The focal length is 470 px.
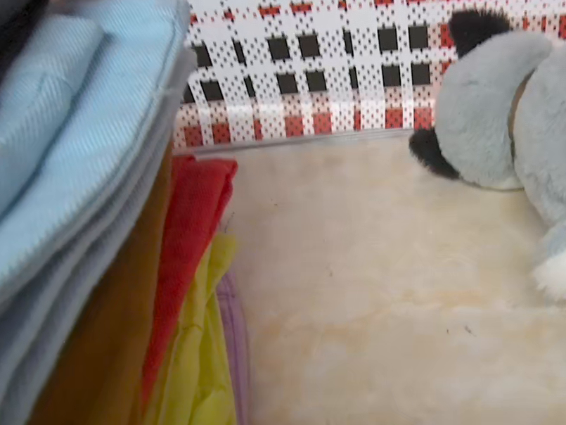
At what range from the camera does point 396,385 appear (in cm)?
23.0

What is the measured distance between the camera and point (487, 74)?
30.3 cm

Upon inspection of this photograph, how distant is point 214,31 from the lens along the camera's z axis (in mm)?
508

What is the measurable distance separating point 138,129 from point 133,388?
80 millimetres

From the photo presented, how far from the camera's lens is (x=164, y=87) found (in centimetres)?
20.7

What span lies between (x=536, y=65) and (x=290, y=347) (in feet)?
0.76

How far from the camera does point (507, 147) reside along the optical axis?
29.5cm

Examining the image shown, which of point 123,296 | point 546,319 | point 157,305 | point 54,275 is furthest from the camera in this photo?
point 546,319

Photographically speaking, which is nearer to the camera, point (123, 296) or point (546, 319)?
point (123, 296)

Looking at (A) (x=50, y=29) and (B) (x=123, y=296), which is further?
(A) (x=50, y=29)

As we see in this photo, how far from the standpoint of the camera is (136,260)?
7.29 inches

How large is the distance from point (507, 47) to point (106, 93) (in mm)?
249

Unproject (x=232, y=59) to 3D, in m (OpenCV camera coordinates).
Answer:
(-0.043, -0.143, 0.521)

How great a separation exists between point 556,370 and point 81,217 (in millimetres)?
209

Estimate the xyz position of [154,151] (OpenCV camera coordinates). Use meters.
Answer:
(-0.044, -0.020, 0.197)

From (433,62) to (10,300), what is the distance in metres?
0.42

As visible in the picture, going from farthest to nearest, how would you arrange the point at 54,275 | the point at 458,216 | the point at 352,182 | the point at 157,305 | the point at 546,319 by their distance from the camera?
the point at 352,182
the point at 458,216
the point at 546,319
the point at 157,305
the point at 54,275

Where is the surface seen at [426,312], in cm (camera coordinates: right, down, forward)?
(8.4, 5.4, 26.3)

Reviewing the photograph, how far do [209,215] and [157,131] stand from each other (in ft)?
0.18

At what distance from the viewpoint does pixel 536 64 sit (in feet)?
0.94

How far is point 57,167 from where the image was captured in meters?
0.17

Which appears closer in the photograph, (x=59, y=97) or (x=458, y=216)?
(x=59, y=97)

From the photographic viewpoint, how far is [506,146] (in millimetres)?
294
